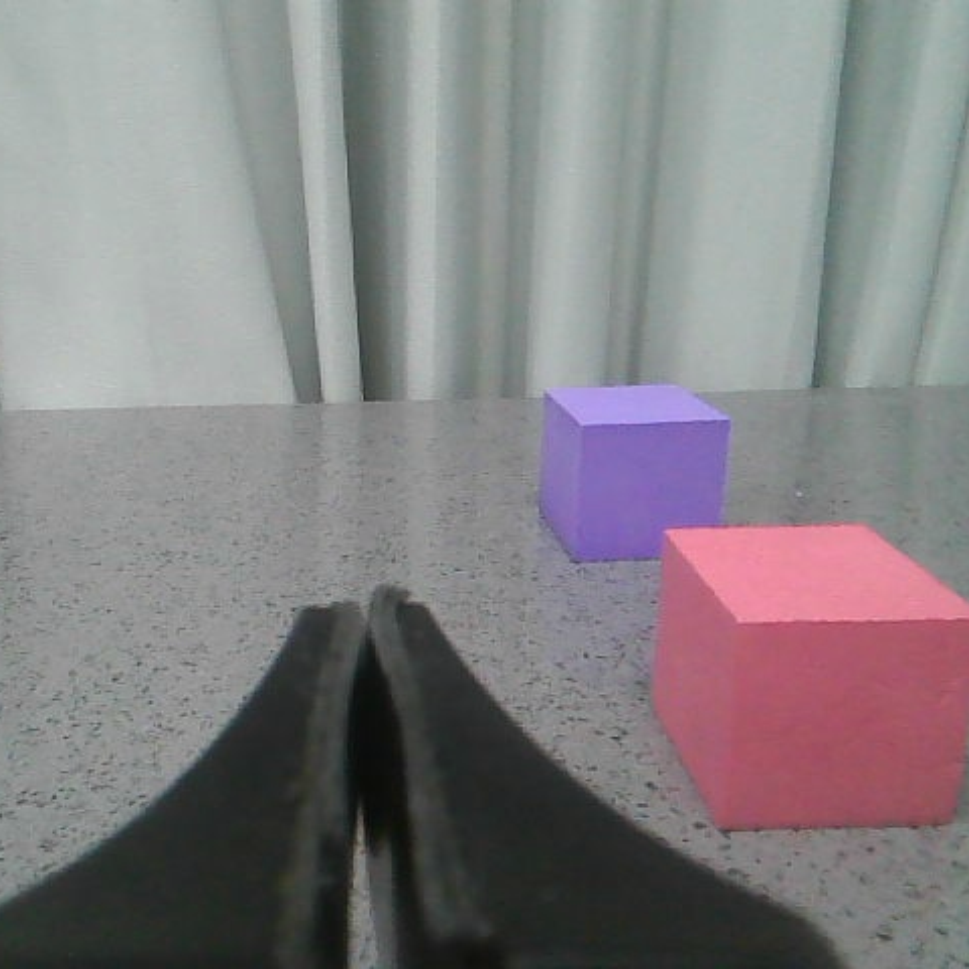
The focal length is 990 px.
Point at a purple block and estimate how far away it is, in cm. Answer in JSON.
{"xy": [634, 455], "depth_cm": 39.7}
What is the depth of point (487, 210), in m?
0.653
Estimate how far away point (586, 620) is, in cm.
36.2
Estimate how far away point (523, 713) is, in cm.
30.4
